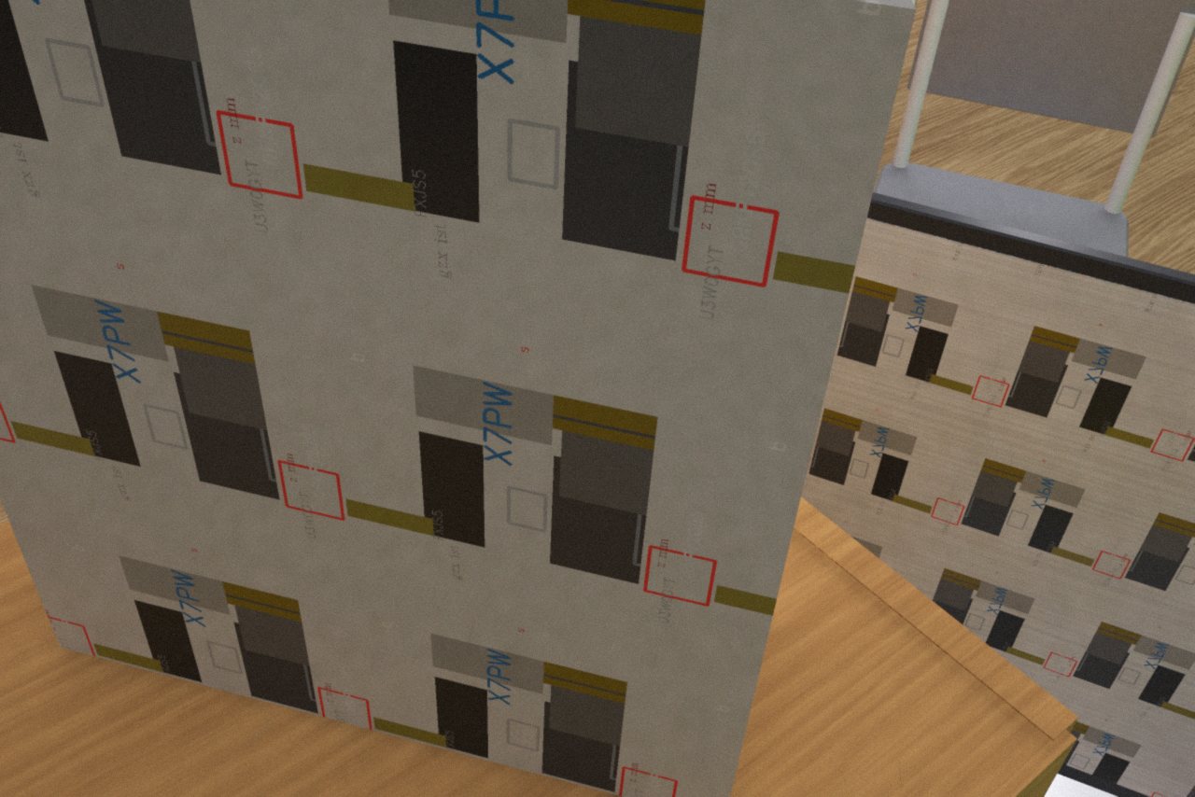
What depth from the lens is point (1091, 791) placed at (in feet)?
2.606

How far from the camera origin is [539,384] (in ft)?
0.682

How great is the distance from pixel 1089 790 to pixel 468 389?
0.734 meters

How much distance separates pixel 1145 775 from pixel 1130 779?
1.0 cm

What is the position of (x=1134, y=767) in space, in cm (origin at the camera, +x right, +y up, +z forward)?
(29.4, -20.2, 64.0)

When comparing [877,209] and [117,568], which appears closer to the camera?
[117,568]

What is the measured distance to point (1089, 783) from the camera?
663mm

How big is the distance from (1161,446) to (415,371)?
41.5 centimetres

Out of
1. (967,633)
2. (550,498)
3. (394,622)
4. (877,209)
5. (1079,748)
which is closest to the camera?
(550,498)

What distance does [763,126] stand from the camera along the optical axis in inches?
6.53

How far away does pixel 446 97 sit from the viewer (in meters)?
0.176

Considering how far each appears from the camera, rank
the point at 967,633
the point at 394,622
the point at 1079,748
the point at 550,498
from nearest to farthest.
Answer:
the point at 550,498
the point at 394,622
the point at 967,633
the point at 1079,748

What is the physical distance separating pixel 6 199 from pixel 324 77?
7.5cm

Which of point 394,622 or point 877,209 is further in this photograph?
point 877,209

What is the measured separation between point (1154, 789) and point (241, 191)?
0.629m

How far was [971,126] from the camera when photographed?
10.817 feet

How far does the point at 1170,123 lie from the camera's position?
11.072 feet

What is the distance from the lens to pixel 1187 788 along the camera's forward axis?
63.3cm

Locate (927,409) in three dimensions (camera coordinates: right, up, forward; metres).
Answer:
(0.157, -0.005, 0.555)

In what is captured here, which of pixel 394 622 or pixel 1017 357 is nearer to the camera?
pixel 394 622

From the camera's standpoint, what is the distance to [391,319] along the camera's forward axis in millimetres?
207

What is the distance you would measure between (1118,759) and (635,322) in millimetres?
568

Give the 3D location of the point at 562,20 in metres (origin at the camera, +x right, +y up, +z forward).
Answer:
(-0.005, 0.053, 0.164)
